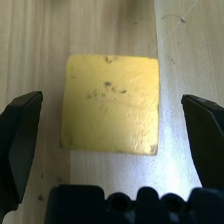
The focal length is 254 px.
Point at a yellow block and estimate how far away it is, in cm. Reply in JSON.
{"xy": [113, 103], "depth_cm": 10.5}
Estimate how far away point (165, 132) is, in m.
0.218
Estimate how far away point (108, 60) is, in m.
0.108
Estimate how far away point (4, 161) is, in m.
0.078
